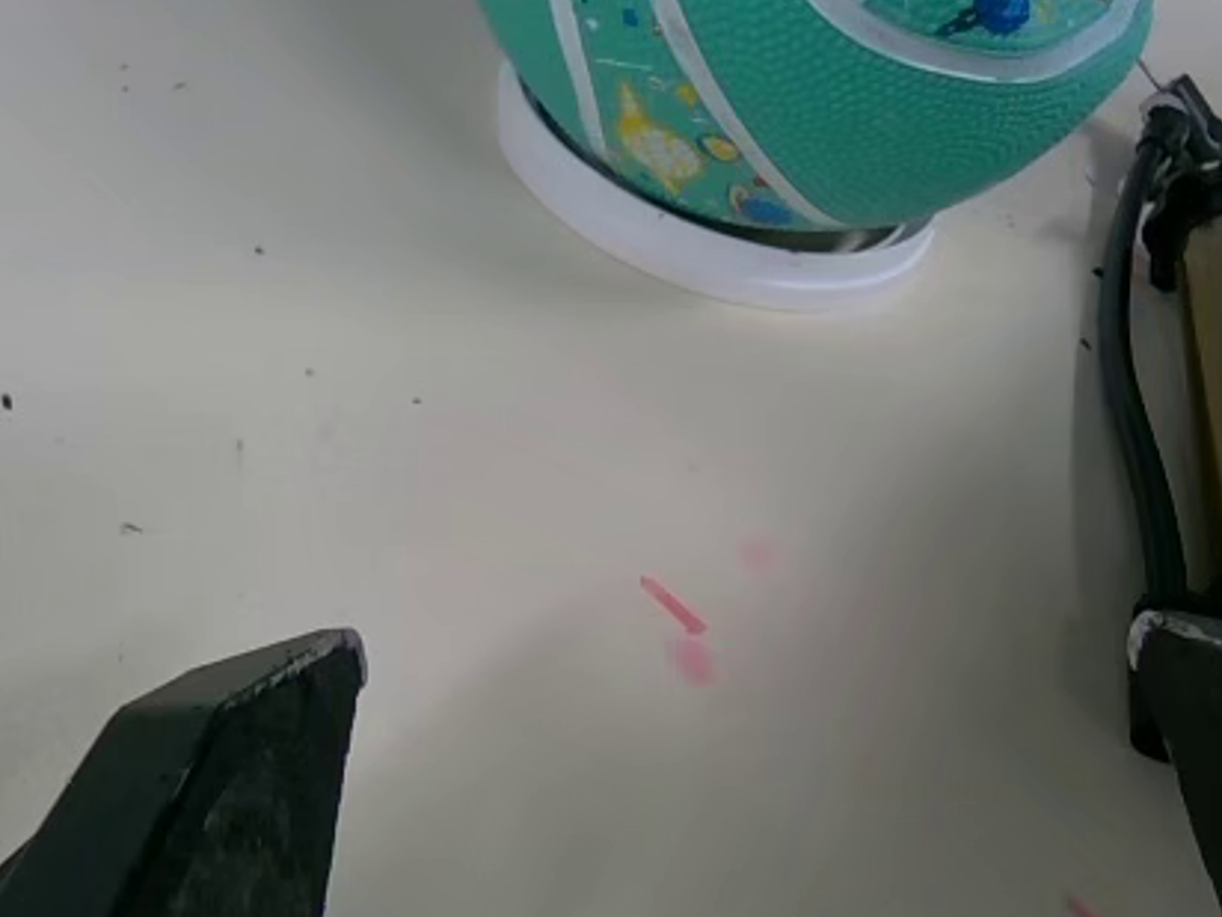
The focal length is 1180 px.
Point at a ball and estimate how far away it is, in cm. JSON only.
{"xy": [790, 28], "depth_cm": 19.2}
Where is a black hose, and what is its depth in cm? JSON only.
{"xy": [1164, 562], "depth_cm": 24.0}
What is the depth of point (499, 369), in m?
0.222
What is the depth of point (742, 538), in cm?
21.5
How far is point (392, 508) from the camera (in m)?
0.192
